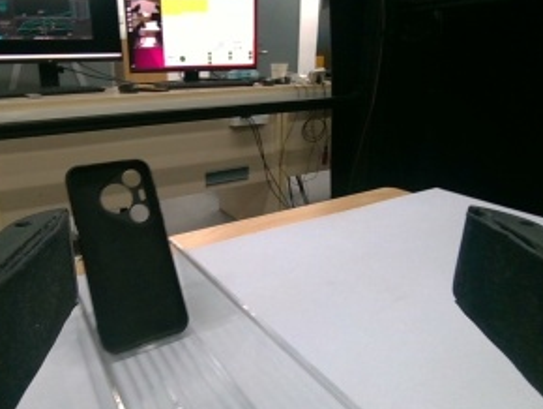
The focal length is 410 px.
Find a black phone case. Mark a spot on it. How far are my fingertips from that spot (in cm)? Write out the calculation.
Where the fingertips would meet: pixel (254, 225), depth ~ 11.4 cm
Black phone case: pixel (124, 244), depth ~ 36.4 cm
Ahead = object depth - fingertip depth = 36.4 - 11.4 = 25.0 cm
Right of the fingertips ~ -9.5 cm
Down from the fingertips ~ 3.4 cm
Straight-line distance = sqrt(ahead**2 + right**2 + down**2) = sqrt(25.0**2 + (-9.5)**2 + 3.4**2) = 27.0 cm
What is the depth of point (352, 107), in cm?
155.3
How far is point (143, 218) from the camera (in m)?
0.382
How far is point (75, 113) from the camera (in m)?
1.374
